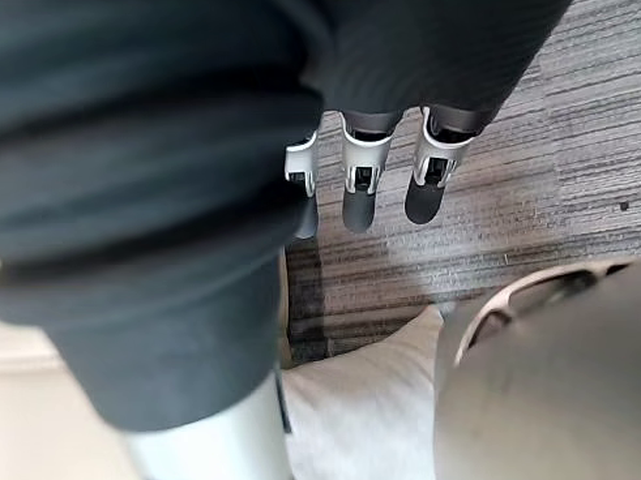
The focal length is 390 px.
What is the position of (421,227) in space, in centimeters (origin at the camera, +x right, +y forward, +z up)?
(13.8, 54.3, 1.6)

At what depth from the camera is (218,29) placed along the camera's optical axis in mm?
48

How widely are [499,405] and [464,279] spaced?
0.420 m

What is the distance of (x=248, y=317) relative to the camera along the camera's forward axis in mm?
63

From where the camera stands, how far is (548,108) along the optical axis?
0.497 m

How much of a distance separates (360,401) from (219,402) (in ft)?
0.992

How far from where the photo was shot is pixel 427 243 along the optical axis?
53.8 cm

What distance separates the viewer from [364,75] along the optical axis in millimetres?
77

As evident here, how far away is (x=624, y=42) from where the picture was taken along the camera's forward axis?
0.474 metres

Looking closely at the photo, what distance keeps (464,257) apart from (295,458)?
345 mm

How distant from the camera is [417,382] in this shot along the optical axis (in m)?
0.391

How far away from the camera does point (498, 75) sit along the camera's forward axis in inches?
3.36

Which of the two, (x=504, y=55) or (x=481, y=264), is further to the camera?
(x=481, y=264)

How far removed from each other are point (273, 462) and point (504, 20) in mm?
89

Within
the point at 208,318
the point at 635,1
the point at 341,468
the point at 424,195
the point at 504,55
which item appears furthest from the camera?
the point at 635,1

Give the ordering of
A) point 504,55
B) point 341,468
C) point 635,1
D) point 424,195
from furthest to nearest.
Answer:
point 635,1 → point 341,468 → point 424,195 → point 504,55

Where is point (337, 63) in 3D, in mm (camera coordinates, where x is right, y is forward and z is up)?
(3, 71, 31)

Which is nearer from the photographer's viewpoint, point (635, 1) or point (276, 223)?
point (276, 223)

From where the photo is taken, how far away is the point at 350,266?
0.572 meters

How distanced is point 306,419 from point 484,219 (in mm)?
352

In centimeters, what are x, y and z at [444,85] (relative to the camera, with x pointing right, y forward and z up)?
(2.6, 8.5, 3.2)

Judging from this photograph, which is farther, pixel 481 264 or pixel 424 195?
pixel 481 264

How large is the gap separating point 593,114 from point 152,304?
57.5cm
